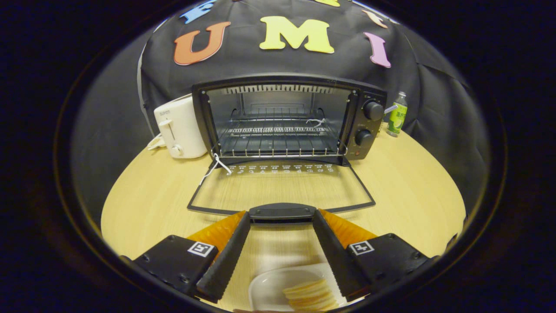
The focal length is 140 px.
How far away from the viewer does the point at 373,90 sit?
16.7 centimetres

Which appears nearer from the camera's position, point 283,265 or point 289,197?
point 283,265

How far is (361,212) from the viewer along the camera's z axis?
19.2cm

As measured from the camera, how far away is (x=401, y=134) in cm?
44.8

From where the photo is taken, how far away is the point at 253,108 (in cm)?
37.9

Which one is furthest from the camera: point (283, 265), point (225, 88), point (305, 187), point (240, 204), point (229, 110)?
point (229, 110)

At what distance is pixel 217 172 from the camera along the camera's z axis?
0.268m

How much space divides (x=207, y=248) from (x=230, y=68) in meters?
0.652

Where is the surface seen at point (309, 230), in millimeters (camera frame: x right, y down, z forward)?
(40, 108, 174)

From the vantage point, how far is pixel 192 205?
0.151m

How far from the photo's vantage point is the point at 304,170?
0.906ft

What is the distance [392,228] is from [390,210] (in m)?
0.042

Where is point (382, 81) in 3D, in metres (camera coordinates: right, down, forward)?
(0.539, -0.497, 0.486)

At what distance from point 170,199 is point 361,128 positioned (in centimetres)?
38.5

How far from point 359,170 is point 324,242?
23.1 centimetres

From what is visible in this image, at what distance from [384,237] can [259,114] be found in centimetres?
41.0

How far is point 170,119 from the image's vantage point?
0.681 ft

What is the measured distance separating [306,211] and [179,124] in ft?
0.931

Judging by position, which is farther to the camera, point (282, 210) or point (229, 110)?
point (229, 110)

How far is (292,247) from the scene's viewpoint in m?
0.151

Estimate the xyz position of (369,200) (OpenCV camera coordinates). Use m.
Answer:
(0.156, 0.078, 0.209)

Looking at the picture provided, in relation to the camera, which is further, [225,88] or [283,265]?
[225,88]

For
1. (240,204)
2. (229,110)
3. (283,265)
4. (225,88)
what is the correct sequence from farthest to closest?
(229,110), (240,204), (225,88), (283,265)
